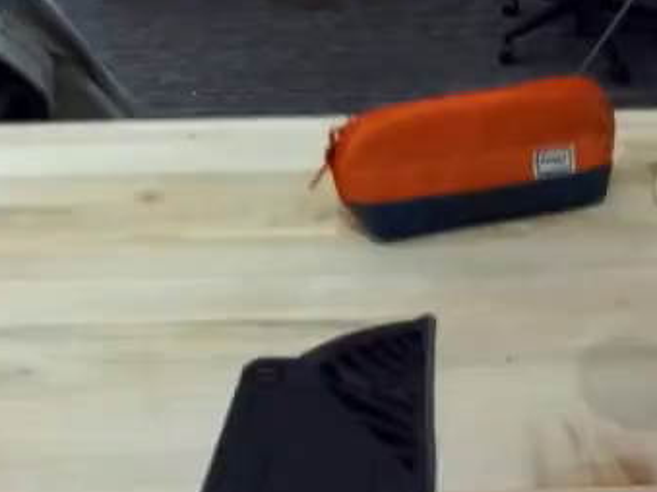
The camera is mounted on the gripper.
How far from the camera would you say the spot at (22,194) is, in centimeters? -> 68.3 cm
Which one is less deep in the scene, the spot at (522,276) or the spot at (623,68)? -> The spot at (522,276)
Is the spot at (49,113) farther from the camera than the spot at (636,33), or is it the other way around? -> The spot at (636,33)
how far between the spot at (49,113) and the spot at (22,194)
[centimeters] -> 71.0 cm
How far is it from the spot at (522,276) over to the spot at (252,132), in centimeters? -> 32.1 cm
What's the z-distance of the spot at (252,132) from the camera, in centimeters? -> 71.8 cm
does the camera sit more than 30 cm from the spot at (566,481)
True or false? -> True
